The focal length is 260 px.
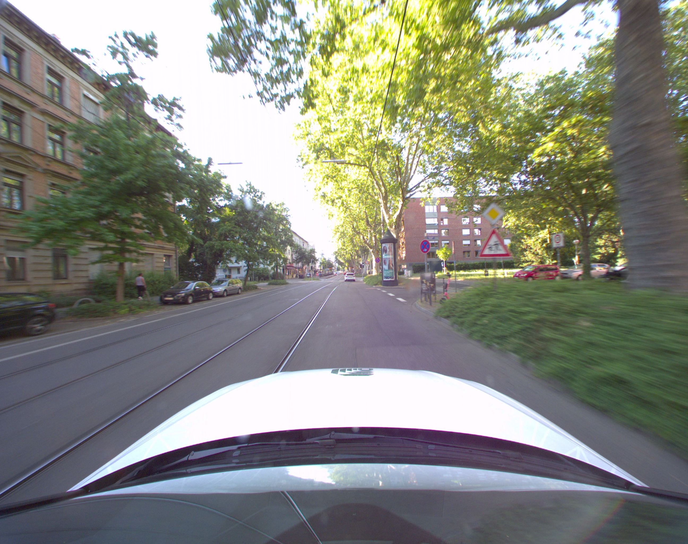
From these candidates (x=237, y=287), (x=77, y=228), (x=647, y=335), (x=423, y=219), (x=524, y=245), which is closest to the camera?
(x=647, y=335)

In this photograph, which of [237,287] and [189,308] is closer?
[189,308]

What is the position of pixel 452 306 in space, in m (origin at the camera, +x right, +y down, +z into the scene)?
(2.97, 1.00, 7.36)

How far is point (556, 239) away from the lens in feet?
53.7

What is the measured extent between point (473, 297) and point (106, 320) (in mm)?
14110

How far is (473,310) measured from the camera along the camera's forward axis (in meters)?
6.01

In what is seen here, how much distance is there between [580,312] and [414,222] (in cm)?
6813

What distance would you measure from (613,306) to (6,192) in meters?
23.6

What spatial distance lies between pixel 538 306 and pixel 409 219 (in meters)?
67.7

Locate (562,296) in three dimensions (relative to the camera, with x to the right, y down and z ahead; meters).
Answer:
(3.66, 0.44, 4.42)

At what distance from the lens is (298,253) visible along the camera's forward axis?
248ft

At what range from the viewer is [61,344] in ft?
21.0

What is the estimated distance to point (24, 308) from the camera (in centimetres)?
794

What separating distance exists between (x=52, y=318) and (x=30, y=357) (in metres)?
4.86

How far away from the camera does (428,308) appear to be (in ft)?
30.1

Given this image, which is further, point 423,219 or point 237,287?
point 423,219

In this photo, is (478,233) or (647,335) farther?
(478,233)

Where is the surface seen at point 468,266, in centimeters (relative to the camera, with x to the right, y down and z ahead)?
(2847, -107, 6129)

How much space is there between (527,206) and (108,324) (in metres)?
30.3

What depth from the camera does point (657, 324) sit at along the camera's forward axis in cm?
288

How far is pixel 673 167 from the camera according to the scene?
384cm

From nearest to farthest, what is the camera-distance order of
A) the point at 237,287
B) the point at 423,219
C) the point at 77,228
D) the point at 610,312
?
the point at 610,312 → the point at 77,228 → the point at 237,287 → the point at 423,219

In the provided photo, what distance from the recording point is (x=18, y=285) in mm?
13073
